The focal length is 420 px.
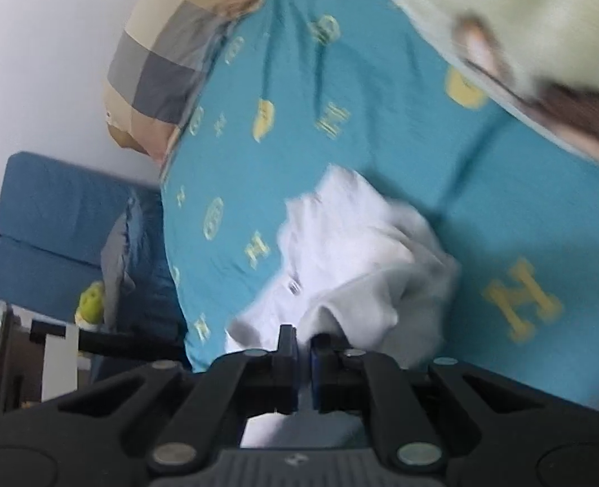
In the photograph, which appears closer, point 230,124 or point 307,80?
point 307,80

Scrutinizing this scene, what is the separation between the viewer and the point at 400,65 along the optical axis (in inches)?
16.66

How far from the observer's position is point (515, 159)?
27.9 cm

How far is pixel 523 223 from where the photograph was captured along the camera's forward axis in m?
0.263

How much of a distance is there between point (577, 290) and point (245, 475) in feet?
0.800

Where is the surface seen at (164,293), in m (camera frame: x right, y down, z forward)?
(-0.431, 0.162, 1.295)

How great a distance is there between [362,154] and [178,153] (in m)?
0.724

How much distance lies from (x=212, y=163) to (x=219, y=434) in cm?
77.4

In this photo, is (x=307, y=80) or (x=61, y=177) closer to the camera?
(x=307, y=80)

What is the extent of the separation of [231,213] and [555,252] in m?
0.519

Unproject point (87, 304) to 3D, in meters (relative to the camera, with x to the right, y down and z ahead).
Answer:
(-0.739, 0.213, 1.328)

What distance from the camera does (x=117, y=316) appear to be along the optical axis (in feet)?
4.012

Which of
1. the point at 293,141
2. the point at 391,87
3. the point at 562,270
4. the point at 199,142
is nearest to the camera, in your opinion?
the point at 562,270

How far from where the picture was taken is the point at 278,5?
29.99 inches

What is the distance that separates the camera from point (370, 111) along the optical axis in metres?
0.439

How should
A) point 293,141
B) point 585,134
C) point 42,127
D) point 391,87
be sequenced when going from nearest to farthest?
point 585,134
point 391,87
point 293,141
point 42,127

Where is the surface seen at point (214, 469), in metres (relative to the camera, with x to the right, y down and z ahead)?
(-0.012, 0.033, 0.054)

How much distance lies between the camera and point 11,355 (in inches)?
32.68

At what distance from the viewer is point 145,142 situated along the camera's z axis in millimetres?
1124

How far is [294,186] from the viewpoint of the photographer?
1.706 ft

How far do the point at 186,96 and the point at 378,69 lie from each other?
69.3cm

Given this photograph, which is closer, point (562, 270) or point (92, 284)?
point (562, 270)

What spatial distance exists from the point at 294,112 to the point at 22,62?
3.665 ft
